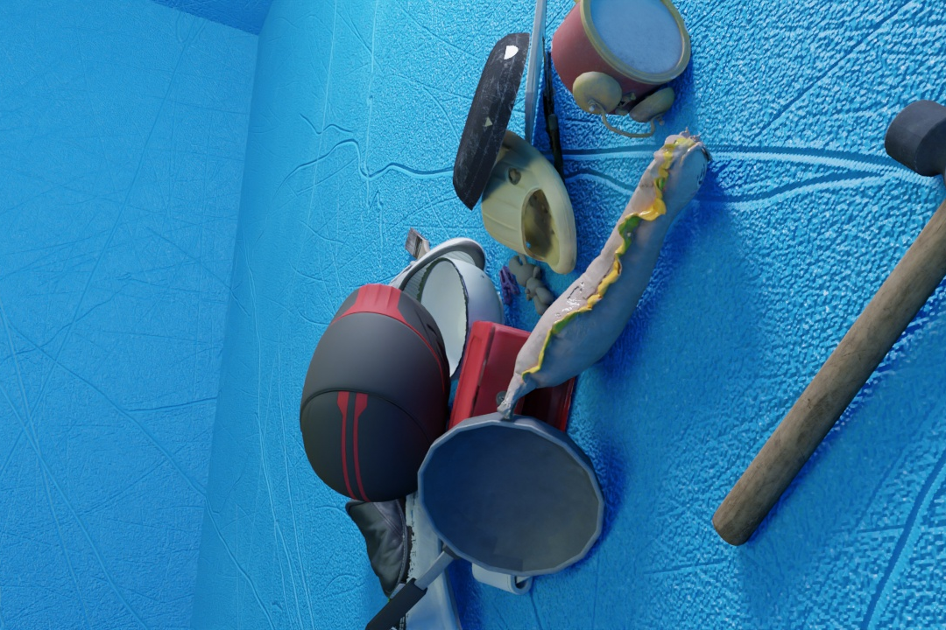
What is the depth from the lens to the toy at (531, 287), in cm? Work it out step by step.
Edges: (514, 255), (547, 308)
Actual span across the line of sight ≈ 7.2 cm
Span in pixels = √((547 - 514)² + (308 - 255)²) = 62 px
Focal length ≈ 800 px
Distance from the camera = focal length · actual span / span in pixels = 800 · 7.2 / 62 = 92.9 cm
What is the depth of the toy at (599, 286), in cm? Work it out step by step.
Edges: (700, 141), (507, 418)
Actual span across the line of sight ≈ 29.5 cm
Span in pixels = √((700 - 507)² + (418 - 141)²) = 338 px
Distance from the camera = focal length · actual span / span in pixels = 800 · 29.5 / 338 = 69.8 cm
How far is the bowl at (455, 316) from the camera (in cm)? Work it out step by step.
Edges: (444, 256), (453, 378)
Actual span across the line of sight ≈ 15.2 cm
Span in pixels = √((453 - 444)² + (378 - 256)²) = 122 px
Distance from the camera = focal length · actual span / span in pixels = 800 · 15.2 / 122 = 99.7 cm
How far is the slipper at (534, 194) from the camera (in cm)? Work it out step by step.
Edges: (507, 131), (567, 273)
Actual span across the line of sight ≈ 17.4 cm
Span in pixels = √((567 - 507)² + (273 - 131)²) = 154 px
Distance from the camera = focal length · actual span / span in pixels = 800 · 17.4 / 154 = 90.4 cm
